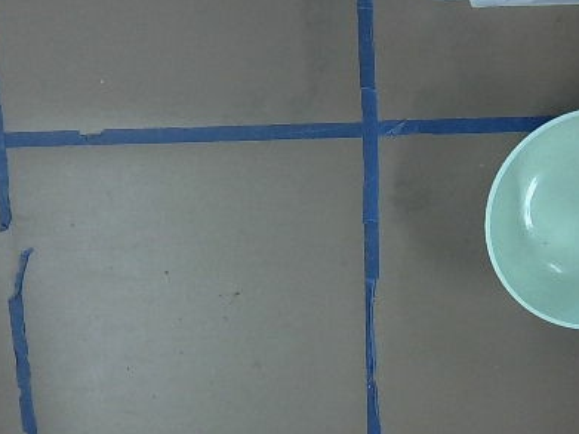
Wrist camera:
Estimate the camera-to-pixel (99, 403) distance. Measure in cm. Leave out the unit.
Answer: 50.2
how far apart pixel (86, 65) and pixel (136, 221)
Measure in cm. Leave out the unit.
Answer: 10.6
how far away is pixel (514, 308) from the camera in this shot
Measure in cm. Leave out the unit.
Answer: 46.3
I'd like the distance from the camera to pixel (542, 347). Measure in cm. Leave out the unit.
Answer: 46.6
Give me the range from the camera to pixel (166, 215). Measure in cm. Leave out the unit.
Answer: 47.4
